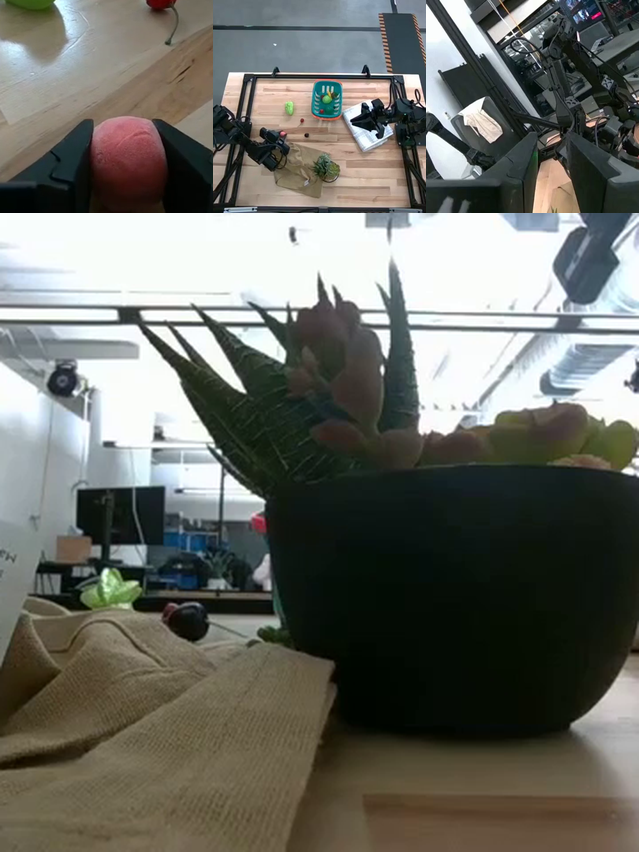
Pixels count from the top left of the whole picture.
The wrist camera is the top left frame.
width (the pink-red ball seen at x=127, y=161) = 2.4 cm.
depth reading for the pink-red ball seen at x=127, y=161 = 7.9 cm.
